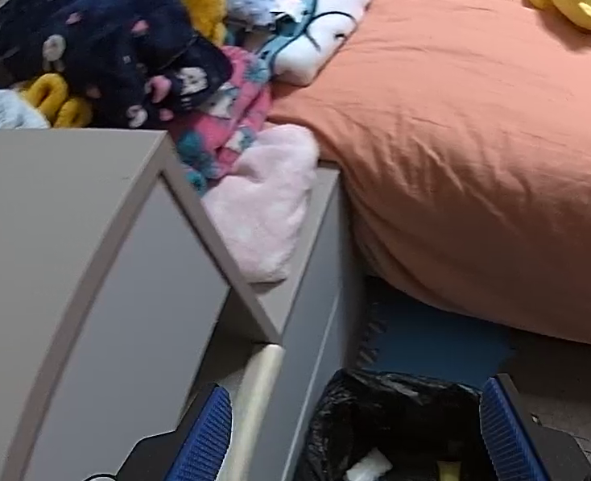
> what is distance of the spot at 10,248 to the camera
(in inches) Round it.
Approximately 11 in.
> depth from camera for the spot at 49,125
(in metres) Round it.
Approximately 0.51 m.
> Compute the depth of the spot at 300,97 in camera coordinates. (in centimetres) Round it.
Approximately 72 cm.
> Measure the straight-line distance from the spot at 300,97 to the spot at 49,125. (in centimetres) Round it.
Approximately 37 cm.
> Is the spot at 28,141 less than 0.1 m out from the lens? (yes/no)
No.
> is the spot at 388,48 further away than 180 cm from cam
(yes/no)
No.
